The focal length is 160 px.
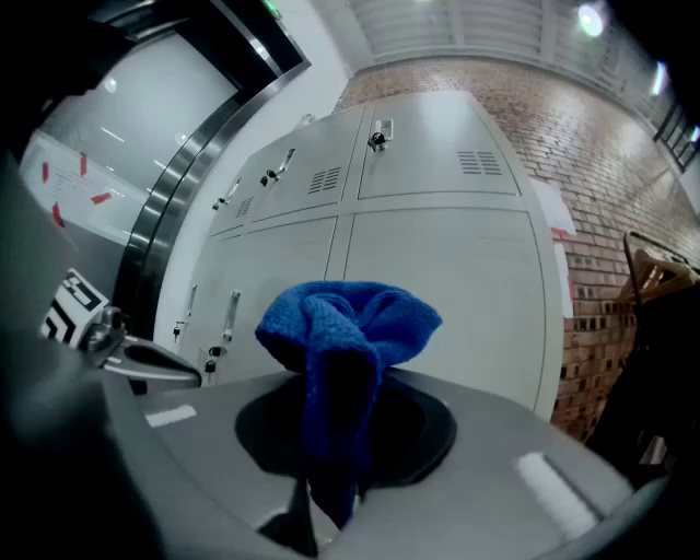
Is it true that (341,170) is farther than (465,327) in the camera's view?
Yes

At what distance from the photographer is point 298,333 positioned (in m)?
0.069

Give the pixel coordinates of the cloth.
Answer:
(345,340)

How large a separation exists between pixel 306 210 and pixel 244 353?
29.9cm

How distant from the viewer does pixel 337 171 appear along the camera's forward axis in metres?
0.307

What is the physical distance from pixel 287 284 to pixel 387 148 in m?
0.327

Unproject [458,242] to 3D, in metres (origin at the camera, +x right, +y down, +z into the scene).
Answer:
(0.135, -0.047, 0.183)

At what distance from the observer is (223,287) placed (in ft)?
1.144

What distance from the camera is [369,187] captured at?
26.1 cm

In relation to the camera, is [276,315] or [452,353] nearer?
[276,315]

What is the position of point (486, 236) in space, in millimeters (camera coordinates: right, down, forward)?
(170, -54, 171)

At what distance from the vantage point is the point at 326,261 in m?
0.248

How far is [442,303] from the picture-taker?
17.3 cm

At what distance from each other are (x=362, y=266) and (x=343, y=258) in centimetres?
3.2

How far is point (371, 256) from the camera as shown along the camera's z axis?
22.3 centimetres

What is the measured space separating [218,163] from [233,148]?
0.115 meters

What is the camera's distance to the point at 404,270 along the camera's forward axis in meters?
0.200

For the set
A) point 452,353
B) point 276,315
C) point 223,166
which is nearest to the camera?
point 276,315
